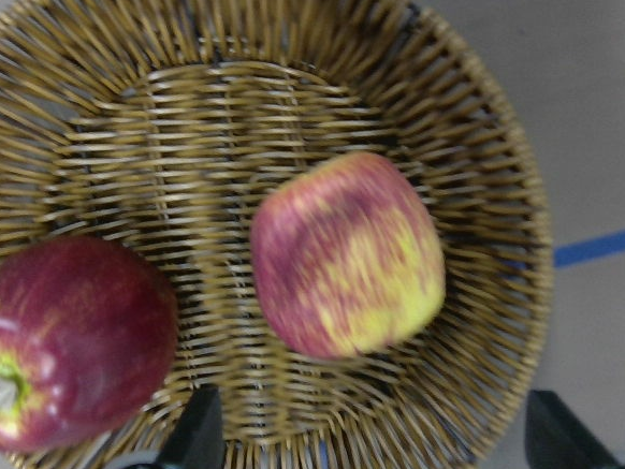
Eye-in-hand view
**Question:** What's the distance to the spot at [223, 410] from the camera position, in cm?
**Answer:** Seen from the camera, the spot at [223, 410] lies at a depth of 26.1 centimeters.

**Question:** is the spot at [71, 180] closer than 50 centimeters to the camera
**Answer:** Yes

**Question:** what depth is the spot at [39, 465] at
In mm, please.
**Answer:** In this image, the depth of the spot at [39, 465] is roughly 229 millimeters.

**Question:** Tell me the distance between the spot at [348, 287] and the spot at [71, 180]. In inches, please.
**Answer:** The spot at [348, 287] and the spot at [71, 180] are 5.9 inches apart.

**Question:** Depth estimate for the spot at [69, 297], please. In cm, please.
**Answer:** The spot at [69, 297] is at a depth of 18.2 centimeters.

